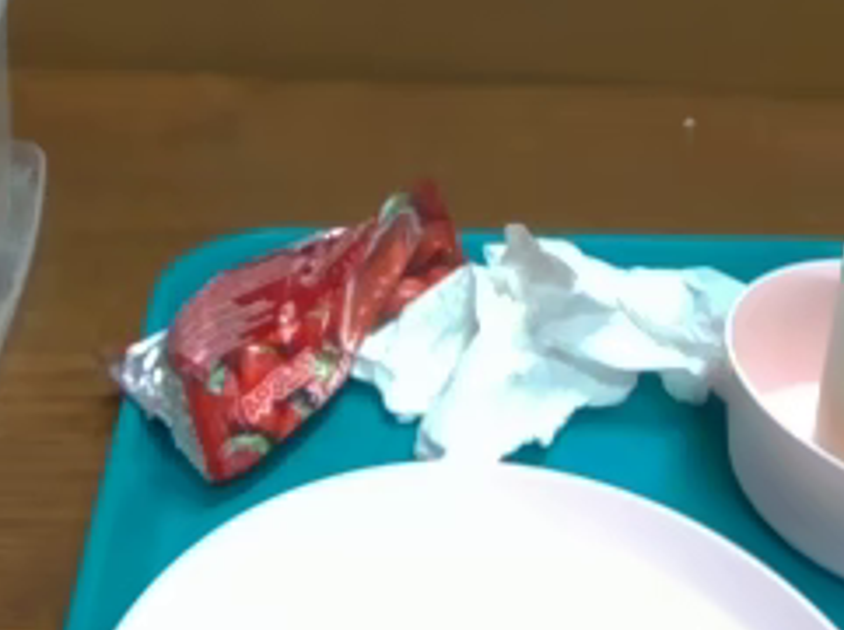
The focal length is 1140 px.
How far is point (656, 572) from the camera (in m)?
0.30
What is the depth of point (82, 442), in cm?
36.0
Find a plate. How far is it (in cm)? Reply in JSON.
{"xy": [502, 565], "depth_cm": 30.4}
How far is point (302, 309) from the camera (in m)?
0.37
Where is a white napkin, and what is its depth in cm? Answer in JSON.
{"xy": [527, 344], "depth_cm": 36.4}
